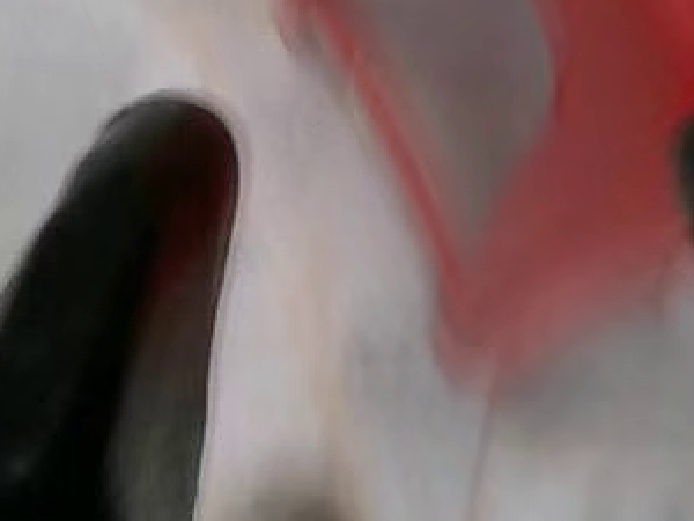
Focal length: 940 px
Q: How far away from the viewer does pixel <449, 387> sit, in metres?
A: 0.66 m
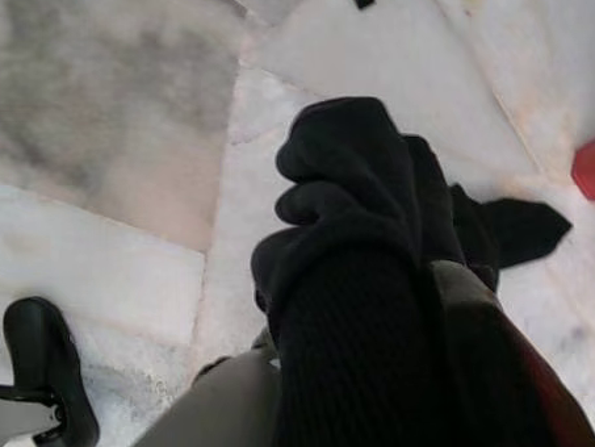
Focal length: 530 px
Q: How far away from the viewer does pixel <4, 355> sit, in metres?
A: 0.66 m
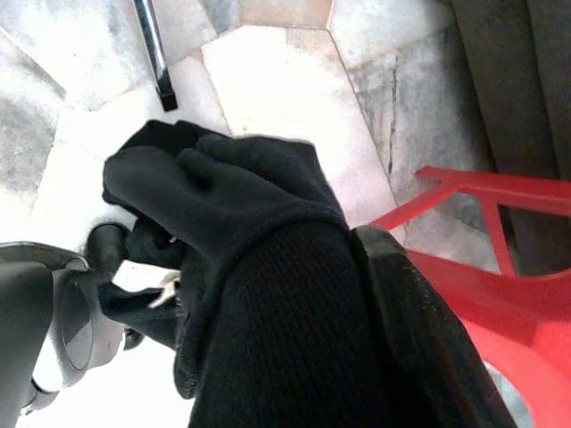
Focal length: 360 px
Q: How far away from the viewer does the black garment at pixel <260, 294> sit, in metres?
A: 0.06 m
